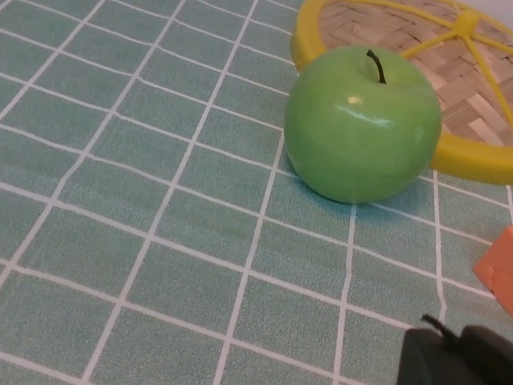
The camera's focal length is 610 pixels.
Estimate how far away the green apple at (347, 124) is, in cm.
30.3
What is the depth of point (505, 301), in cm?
31.2
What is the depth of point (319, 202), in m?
0.33
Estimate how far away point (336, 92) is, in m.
0.30
